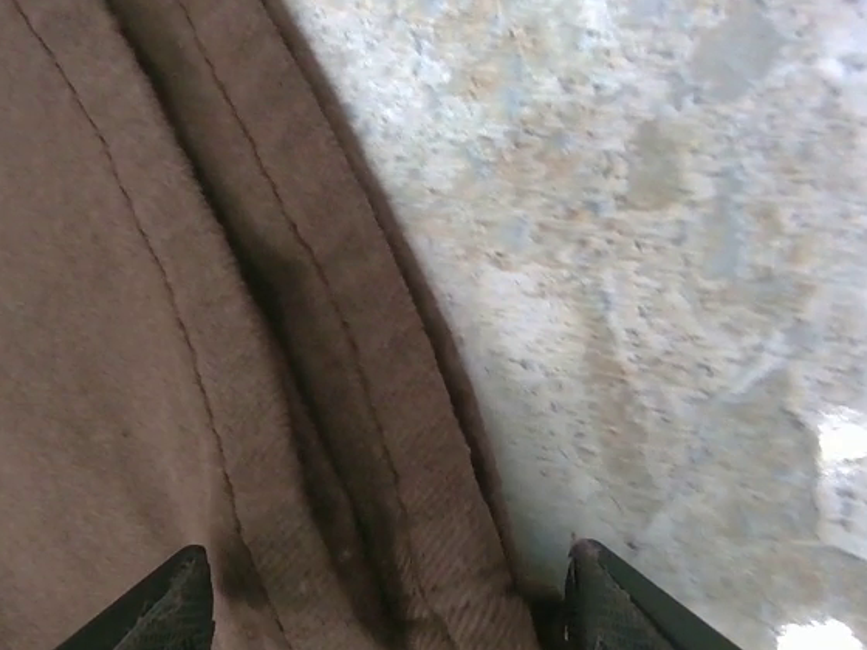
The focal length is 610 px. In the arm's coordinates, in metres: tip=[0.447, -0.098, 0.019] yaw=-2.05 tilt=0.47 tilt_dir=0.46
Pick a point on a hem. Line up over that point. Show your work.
Hem: at (387, 446)
Going straight down, the gripper lands at: (390, 577)
Gap right in the picture ≈ -0.002 m
Gap up in the picture ≈ 0.021 m
Picture right, in the arm's axes = (cos(yaw), sin(yaw)) = (cos(-2.05), sin(-2.05)) = (-0.461, -0.887)
Picture up, in the arm's axes = (-sin(yaw), cos(yaw)) = (0.887, -0.461)
Move = gap right * picture right + gap up * picture up = -0.002 * (-0.461, -0.887) + 0.021 * (0.887, -0.461) = (0.020, -0.008) m
Target = tip + move = (0.447, -0.098) + (0.020, -0.008) = (0.467, -0.106) m
Distance to move = sqrt(0.020^2 + (-0.008)^2) = 0.022 m
Lined up before moving (within 0.02 m)? 0.022 >= 0.02, so no
